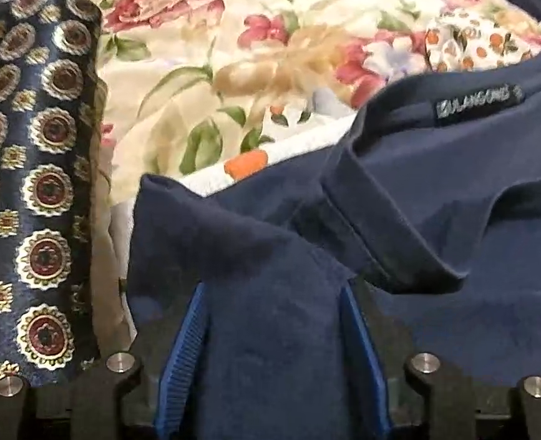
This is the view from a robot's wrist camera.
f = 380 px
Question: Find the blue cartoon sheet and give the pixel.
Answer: I'd need a view that shows the blue cartoon sheet, and this one doesn't.

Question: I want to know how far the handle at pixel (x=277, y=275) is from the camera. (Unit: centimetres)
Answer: No handle in view, so I can't say.

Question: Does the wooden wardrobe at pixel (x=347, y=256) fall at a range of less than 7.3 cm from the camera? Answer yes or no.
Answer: I'd need a view that shows the wooden wardrobe, and this one doesn't.

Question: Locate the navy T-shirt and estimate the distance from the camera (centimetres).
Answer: (x=531, y=214), 13.6 cm

